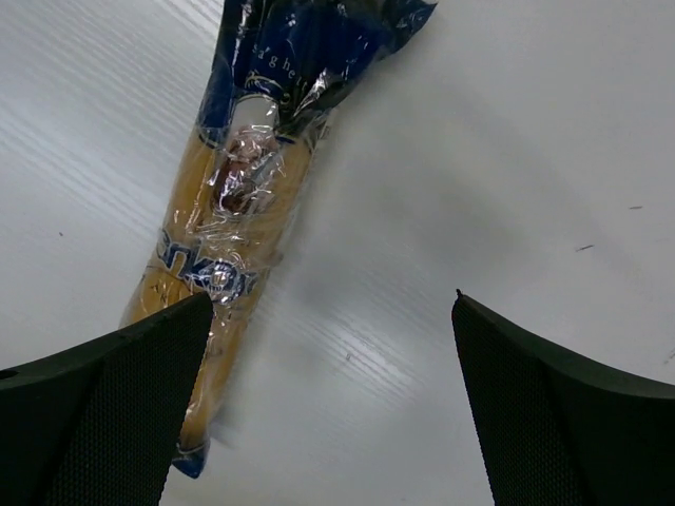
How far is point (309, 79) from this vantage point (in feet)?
0.542

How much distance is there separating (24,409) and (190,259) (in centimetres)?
13.0

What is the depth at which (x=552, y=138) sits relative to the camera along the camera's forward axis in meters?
0.221

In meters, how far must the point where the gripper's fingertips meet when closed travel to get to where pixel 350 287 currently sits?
0.093

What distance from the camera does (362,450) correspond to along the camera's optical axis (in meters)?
0.289

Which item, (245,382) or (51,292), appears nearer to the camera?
(51,292)

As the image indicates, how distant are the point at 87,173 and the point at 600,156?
0.891 ft

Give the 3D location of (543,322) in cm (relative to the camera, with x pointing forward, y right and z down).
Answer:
(26.5, 12.7, 4.6)

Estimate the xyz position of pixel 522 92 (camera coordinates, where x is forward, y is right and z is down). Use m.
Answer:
(0.211, 0.090, -0.081)

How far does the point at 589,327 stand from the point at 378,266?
15.1cm

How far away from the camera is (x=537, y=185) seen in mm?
230

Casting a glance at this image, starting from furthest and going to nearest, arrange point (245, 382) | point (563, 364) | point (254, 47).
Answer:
point (245, 382) → point (254, 47) → point (563, 364)

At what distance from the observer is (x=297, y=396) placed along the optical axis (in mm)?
266

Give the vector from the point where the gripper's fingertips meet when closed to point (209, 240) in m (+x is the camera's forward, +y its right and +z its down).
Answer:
(0.039, -0.057, -0.023)

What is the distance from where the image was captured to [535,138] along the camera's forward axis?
22.0 centimetres

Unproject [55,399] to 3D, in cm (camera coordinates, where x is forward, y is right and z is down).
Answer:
(7.1, -5.1, 2.6)

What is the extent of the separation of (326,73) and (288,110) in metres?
0.021

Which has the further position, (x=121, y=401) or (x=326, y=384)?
(x=326, y=384)

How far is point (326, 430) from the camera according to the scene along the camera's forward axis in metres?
0.279

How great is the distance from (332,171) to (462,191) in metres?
0.072

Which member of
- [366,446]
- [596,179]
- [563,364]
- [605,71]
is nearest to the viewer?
[563,364]

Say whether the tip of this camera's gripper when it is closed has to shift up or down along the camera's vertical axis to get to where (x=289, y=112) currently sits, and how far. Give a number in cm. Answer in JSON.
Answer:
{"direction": "up", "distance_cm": 7.6}

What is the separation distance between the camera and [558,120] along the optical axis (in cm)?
21.8

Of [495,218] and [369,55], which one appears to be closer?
[369,55]

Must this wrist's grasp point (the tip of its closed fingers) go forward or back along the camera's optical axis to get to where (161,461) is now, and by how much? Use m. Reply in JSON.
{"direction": "back", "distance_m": 0.038}

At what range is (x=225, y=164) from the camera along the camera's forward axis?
0.580 ft
